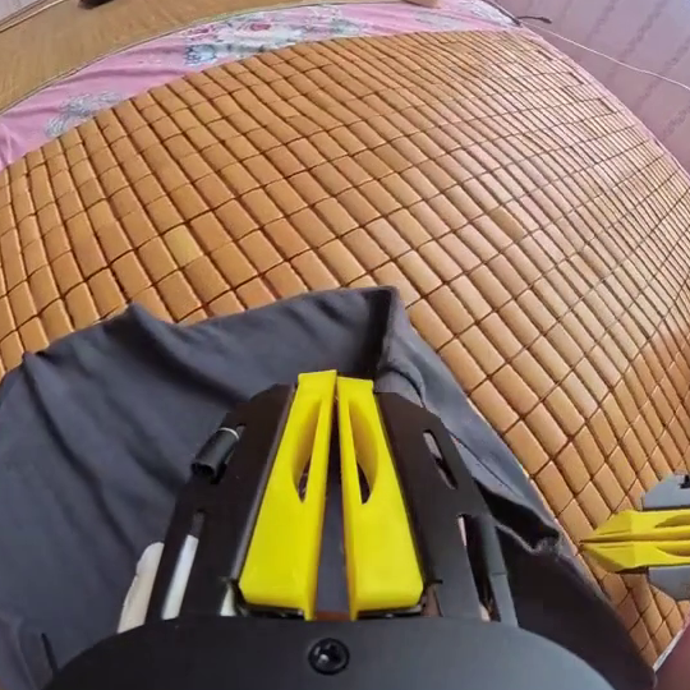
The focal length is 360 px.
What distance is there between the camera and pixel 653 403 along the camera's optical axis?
236mm

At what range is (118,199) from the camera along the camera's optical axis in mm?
233

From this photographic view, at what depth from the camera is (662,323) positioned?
0.270 metres

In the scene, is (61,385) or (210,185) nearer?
(61,385)

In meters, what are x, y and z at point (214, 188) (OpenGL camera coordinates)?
(-0.097, 0.118, -0.247)

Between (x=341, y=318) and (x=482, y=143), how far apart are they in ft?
0.821

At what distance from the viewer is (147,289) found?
0.692 feet

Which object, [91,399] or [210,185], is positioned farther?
[210,185]

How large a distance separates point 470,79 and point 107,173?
418 mm

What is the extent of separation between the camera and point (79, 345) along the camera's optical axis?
19.0 cm

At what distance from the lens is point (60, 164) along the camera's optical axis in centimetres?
24.2

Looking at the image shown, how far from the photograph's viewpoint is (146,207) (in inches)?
9.20

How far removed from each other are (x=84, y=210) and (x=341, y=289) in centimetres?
21.3

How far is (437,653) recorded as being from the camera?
1.65 inches

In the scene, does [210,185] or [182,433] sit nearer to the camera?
[182,433]

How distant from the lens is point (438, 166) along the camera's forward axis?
291 mm

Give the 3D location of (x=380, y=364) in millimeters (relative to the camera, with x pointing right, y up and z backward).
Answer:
(21, -12, -210)

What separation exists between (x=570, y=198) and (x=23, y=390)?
487 mm

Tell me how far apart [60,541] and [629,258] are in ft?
1.680

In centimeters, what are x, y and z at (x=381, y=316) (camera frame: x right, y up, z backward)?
(2.3, 1.8, -22.1)

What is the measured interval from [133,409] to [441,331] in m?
0.195
